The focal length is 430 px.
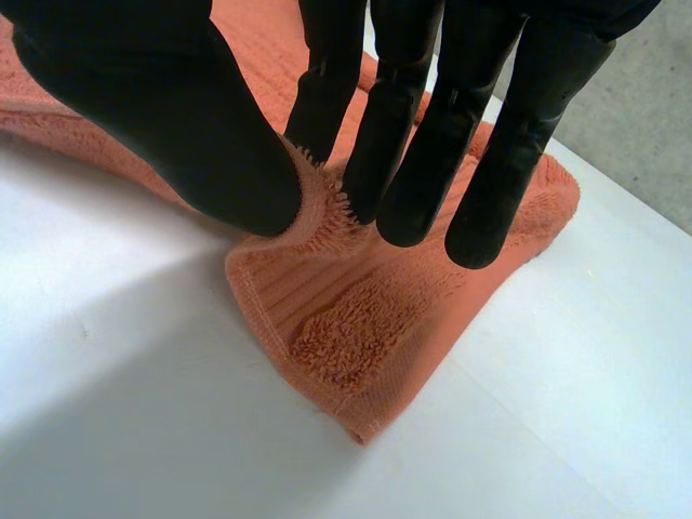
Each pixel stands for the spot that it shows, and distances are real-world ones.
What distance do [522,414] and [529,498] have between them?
0.033m

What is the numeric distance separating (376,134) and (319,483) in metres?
0.104

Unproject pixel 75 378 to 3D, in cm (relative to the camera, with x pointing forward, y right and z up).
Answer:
(10.8, -6.8, -3.1)

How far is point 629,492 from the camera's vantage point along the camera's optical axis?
16.6 centimetres

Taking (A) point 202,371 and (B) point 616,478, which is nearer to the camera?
(A) point 202,371

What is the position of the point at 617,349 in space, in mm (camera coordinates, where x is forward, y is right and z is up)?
(233, 152, -52)

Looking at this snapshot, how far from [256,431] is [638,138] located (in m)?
0.638

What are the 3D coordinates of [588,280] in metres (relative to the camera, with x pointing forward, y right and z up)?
(0.281, 0.164, -0.016)

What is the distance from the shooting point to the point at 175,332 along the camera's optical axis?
0.416ft

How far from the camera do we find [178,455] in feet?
0.350

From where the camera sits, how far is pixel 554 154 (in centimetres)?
54.4

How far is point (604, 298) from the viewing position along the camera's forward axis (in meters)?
0.273

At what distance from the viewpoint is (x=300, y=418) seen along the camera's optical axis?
0.126m

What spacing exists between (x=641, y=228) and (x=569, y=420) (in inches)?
14.45

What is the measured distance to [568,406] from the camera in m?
0.183

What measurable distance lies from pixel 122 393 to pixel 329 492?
61 millimetres

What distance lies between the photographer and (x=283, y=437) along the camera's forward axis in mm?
120

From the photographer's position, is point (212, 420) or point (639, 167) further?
point (639, 167)

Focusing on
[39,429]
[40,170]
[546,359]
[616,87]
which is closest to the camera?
[39,429]

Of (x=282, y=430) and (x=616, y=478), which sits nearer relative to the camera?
(x=282, y=430)

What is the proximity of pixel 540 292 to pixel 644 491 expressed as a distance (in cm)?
10.2

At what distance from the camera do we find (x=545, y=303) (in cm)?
23.4

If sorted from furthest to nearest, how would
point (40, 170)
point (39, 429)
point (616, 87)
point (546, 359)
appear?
point (616, 87), point (546, 359), point (40, 170), point (39, 429)
